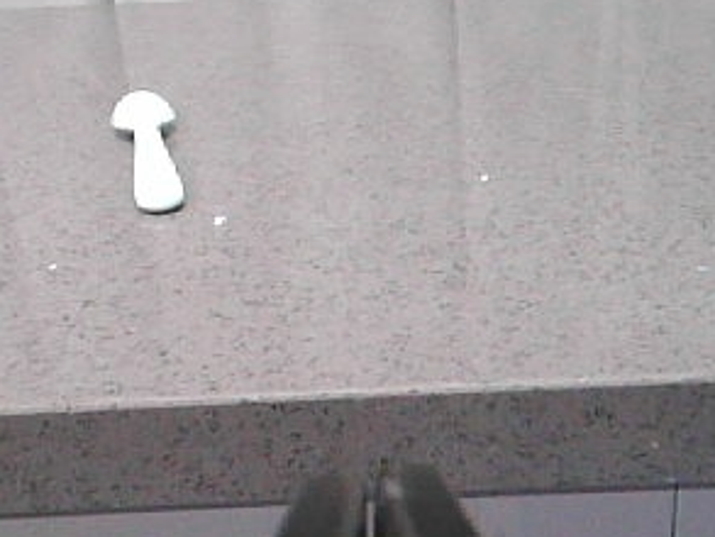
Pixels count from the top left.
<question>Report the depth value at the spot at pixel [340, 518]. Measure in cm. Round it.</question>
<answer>approx. 10 centimeters</answer>
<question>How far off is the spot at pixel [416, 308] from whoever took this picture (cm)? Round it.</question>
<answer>approx. 44 centimeters</answer>
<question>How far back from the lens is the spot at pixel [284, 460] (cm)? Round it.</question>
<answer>approx. 39 centimeters</answer>
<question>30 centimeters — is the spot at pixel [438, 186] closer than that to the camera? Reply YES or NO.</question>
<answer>NO</answer>
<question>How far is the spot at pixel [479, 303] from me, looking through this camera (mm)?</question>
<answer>approx. 436 millimeters</answer>
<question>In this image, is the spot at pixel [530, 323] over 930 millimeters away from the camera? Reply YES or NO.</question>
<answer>NO</answer>
